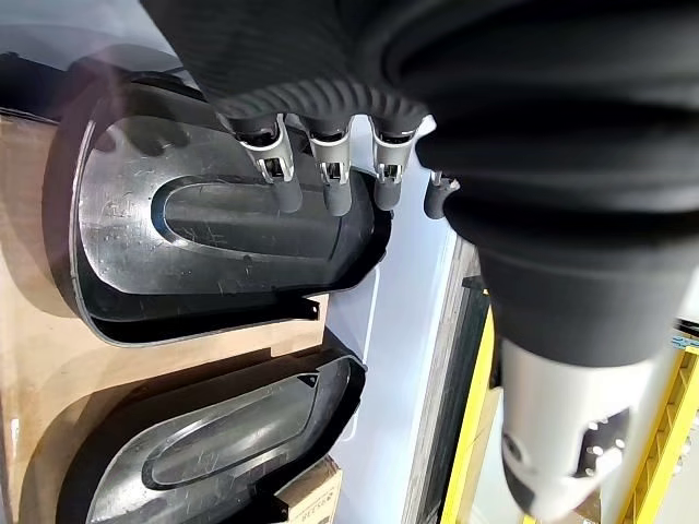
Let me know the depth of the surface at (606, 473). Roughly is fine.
6 cm.
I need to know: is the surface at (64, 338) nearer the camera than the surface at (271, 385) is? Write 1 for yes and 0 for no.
1
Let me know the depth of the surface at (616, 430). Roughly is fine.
6 cm.
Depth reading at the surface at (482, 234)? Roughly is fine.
6 cm.
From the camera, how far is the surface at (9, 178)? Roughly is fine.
18 cm.
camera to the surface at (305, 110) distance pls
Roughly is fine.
9 cm.
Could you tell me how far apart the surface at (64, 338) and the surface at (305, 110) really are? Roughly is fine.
22 cm.
